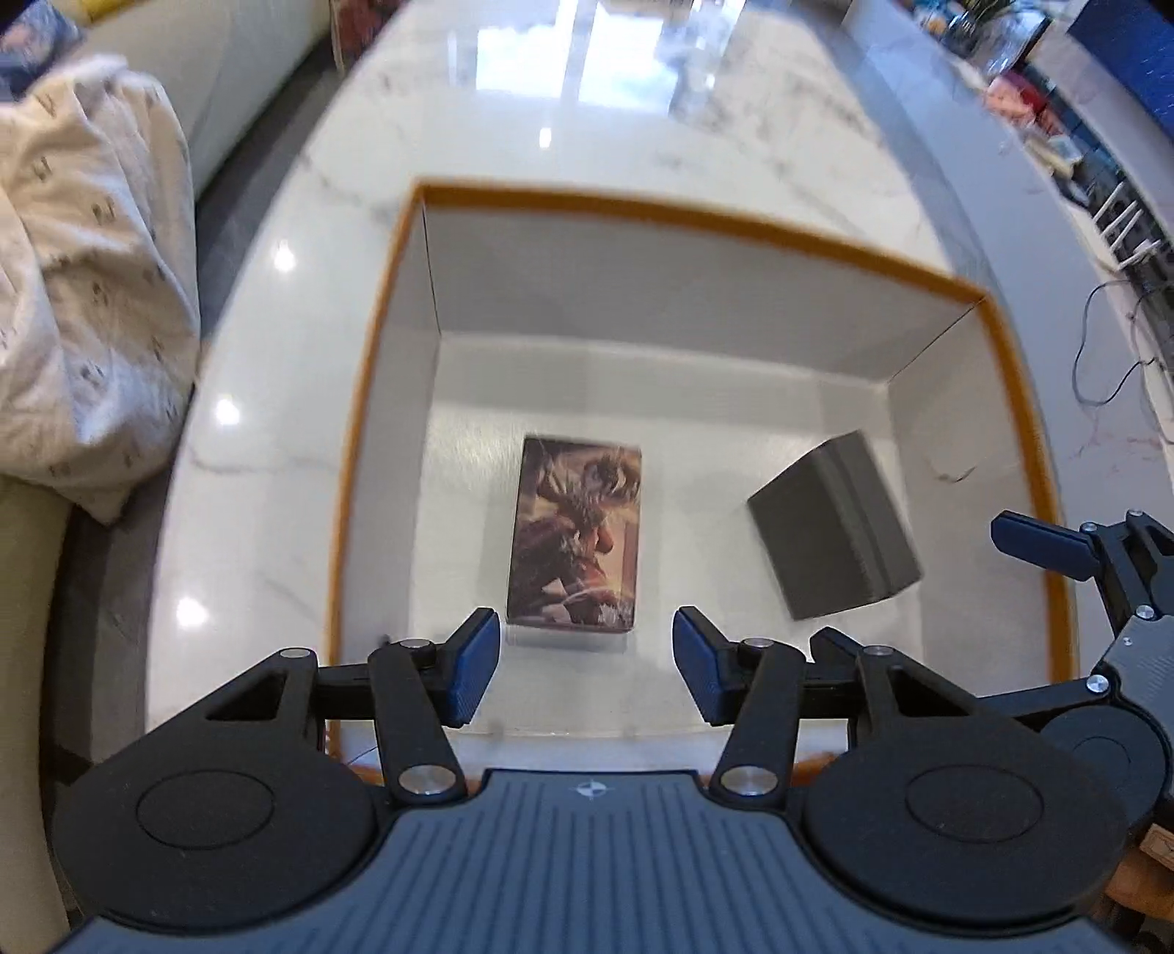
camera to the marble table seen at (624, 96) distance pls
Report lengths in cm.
41.0 centimetres

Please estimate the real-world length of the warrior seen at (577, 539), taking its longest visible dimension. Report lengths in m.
0.083 metres

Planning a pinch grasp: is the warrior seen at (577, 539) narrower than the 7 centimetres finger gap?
Yes

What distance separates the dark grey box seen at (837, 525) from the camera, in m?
0.221 metres

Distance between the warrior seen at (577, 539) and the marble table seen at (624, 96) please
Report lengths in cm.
42.4 centimetres

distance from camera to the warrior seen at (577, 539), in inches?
9.2 inches

